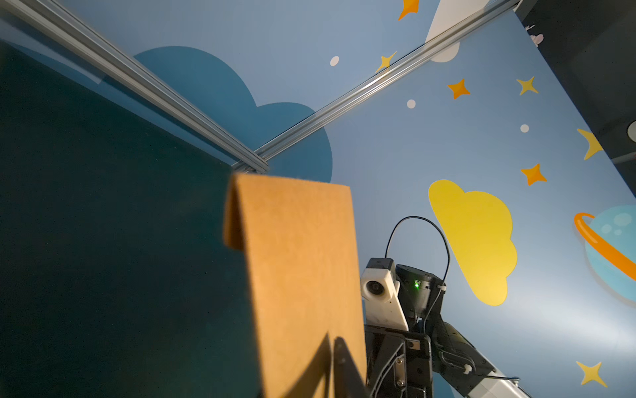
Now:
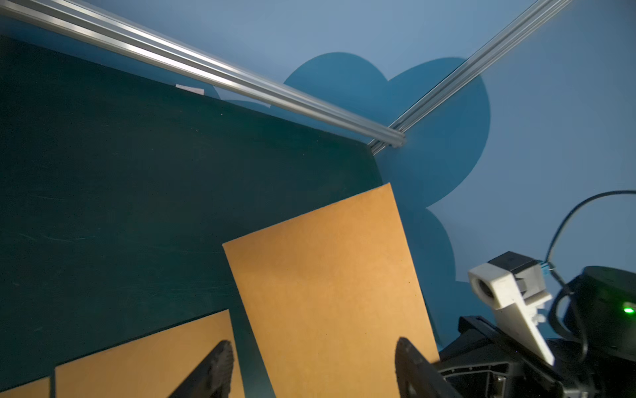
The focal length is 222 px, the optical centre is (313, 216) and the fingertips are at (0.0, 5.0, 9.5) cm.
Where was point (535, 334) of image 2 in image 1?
[402, 314]
